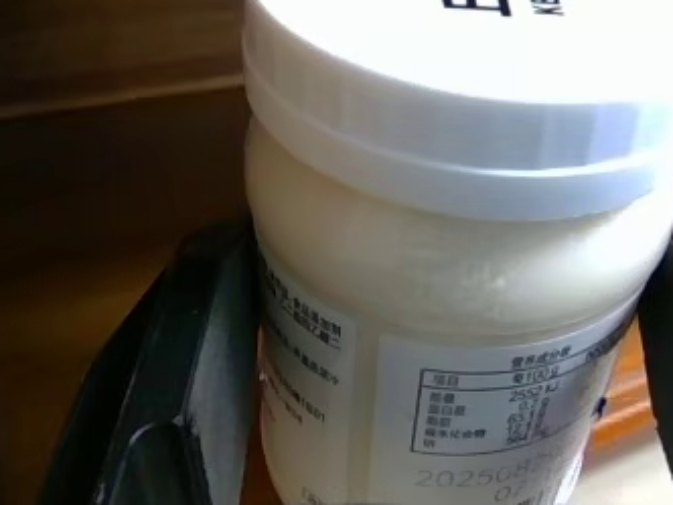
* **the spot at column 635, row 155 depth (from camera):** 6.8 cm
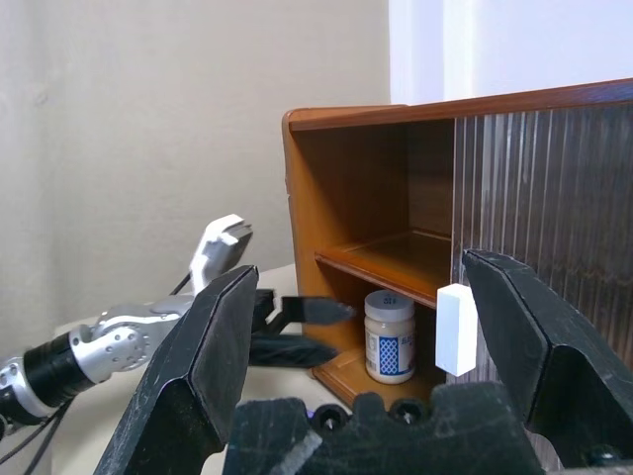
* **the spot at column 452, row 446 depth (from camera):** 5.7 cm
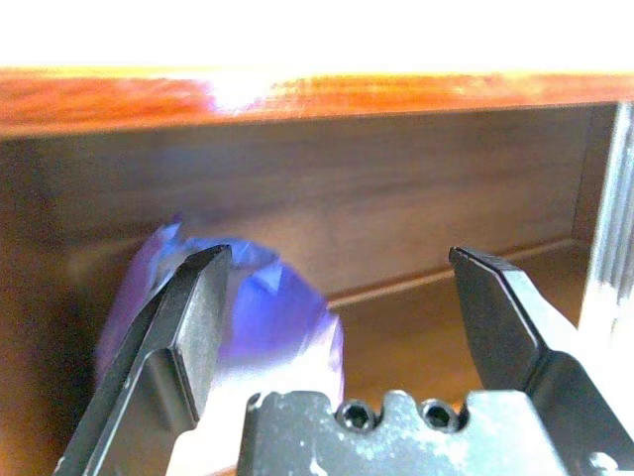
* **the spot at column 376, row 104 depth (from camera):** 11.6 cm
